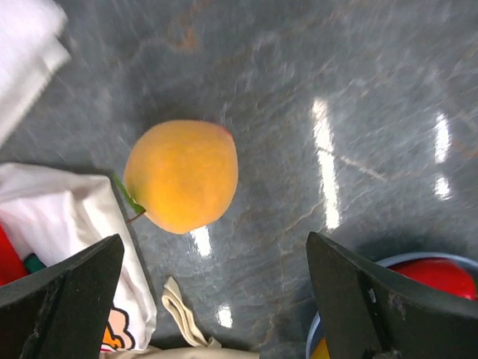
Question: I need to line up with the white cloth located at [6, 53]. How far sideways, in m?
Answer: Left: 0.122m

Question: how much to nudge the hand left or right for the round yellow-orange fruit located at [182, 167]
Report lengths in m.
Answer: Left: 0.017m

Question: How far in front of the tool tip does the round yellow-orange fruit located at [182, 167] sit along the gripper's axis, ignoring sideways offset, in m?
Answer: Roughly 0.046m

